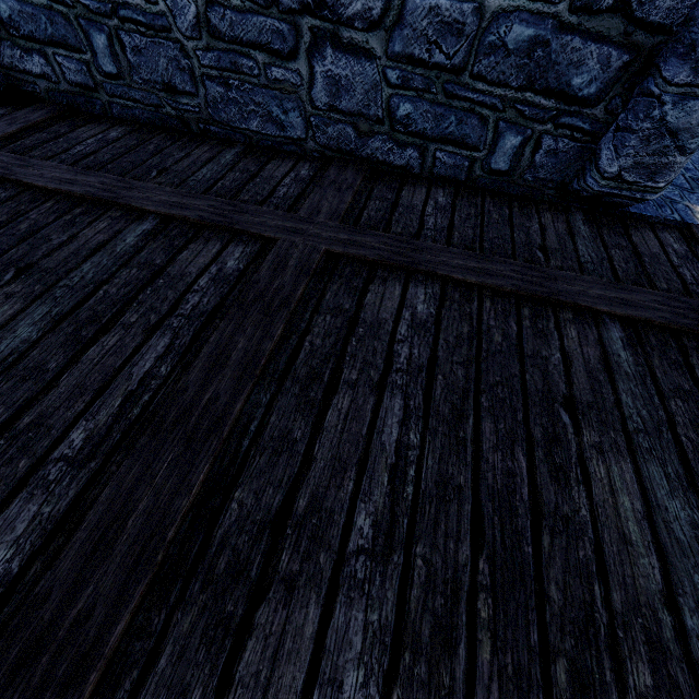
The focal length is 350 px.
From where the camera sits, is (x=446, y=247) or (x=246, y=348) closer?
(x=246, y=348)

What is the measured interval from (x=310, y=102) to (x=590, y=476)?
324cm

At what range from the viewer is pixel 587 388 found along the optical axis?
175 cm

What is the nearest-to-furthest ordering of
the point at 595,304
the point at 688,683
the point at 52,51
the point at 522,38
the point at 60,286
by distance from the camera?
the point at 688,683
the point at 60,286
the point at 595,304
the point at 522,38
the point at 52,51

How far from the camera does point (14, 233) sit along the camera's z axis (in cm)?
218

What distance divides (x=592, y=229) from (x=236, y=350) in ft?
9.29

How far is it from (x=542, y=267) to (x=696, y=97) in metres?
1.31

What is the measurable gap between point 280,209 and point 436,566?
7.88 ft

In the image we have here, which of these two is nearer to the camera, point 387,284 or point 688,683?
point 688,683

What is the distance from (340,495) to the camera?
1336 millimetres

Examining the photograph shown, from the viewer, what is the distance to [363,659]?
41.1 inches

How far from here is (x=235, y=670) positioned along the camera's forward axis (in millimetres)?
1010

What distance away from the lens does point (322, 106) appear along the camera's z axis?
290 centimetres

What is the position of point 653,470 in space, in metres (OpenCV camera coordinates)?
(1.30, 0.52, 1.50)

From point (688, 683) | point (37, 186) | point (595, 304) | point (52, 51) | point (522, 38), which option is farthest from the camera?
point (52, 51)

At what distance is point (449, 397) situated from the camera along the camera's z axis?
166 cm

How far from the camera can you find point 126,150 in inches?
118

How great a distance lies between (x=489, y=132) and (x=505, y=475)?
262cm

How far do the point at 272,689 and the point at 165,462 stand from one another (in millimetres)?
796

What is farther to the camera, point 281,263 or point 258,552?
point 281,263

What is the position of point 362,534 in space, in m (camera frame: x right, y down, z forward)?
(0.05, 0.67, 1.26)

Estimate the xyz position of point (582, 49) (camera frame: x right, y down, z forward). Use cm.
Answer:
(152, -196, 228)

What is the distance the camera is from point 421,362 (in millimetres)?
1777
